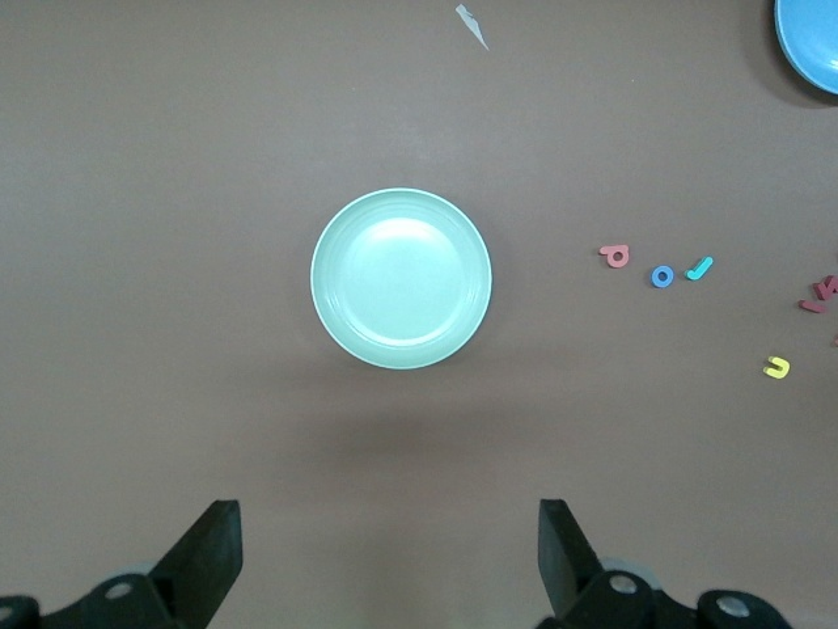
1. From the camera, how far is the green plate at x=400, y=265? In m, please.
Estimated at 0.572 m.
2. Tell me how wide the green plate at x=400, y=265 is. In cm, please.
Roughly 19.5 cm.
